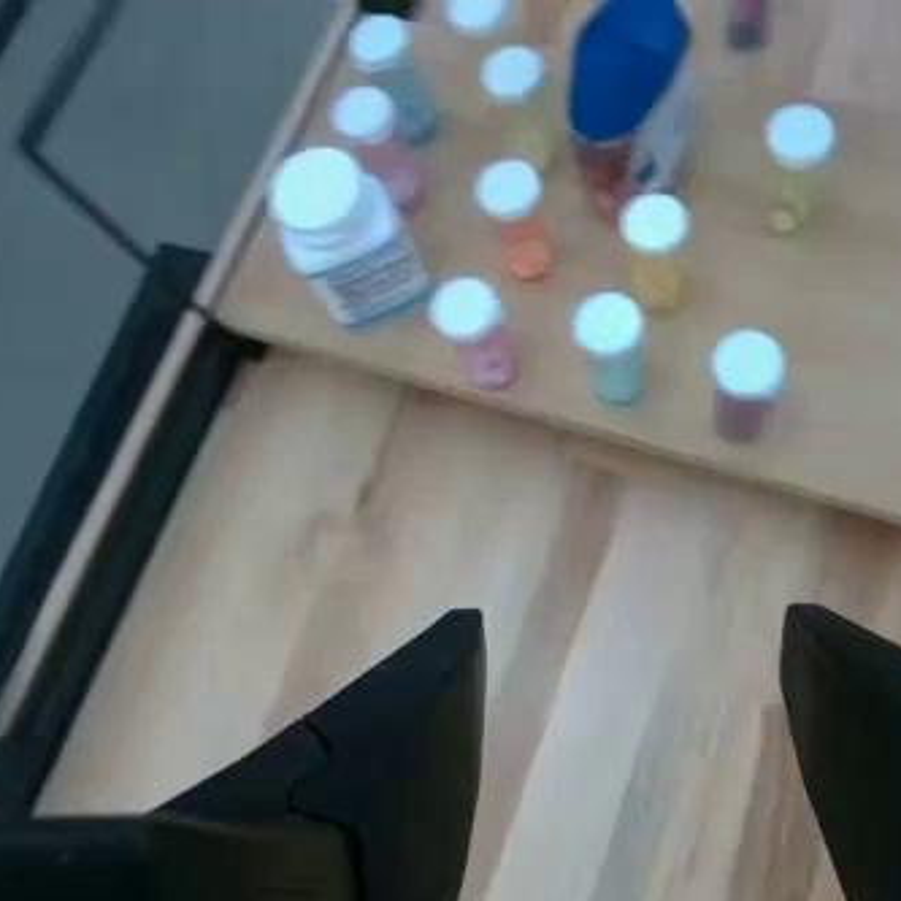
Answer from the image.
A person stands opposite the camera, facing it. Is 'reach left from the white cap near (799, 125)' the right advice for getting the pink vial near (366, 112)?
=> no
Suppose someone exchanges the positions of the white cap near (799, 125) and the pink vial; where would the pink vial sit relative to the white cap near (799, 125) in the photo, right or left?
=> right
